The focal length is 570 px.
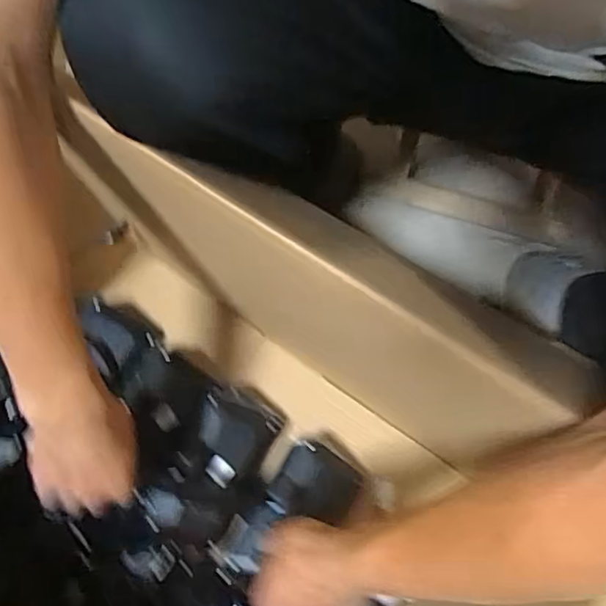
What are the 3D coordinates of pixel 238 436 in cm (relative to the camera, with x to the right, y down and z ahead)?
(-7.2, 15.0, 64.4)

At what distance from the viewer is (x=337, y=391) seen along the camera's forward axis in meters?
0.696

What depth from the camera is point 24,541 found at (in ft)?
2.112

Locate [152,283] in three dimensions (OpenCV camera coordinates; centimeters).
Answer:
(-19.7, -2.6, 75.6)

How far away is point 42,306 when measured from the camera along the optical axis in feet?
1.238

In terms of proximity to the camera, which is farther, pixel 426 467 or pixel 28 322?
pixel 426 467

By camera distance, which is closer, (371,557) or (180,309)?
(371,557)

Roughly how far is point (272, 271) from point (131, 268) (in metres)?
0.297

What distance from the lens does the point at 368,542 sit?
35.1cm

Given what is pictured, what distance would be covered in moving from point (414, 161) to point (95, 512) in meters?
0.561

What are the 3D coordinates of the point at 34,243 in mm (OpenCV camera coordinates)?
(-168, -37, 360)

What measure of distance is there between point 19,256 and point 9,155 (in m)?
0.061

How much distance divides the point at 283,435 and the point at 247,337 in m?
0.133

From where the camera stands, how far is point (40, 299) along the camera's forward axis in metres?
0.374

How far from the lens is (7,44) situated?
0.311 m

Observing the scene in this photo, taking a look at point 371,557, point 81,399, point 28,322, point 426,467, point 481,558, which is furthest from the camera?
point 426,467

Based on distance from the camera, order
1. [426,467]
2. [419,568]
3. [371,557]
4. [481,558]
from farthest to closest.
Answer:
[426,467] → [371,557] → [419,568] → [481,558]

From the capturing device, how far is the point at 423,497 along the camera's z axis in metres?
0.645

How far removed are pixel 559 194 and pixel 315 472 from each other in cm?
45.5

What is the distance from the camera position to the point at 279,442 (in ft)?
2.219

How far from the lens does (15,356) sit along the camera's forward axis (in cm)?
40.1

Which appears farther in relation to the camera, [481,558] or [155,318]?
[155,318]
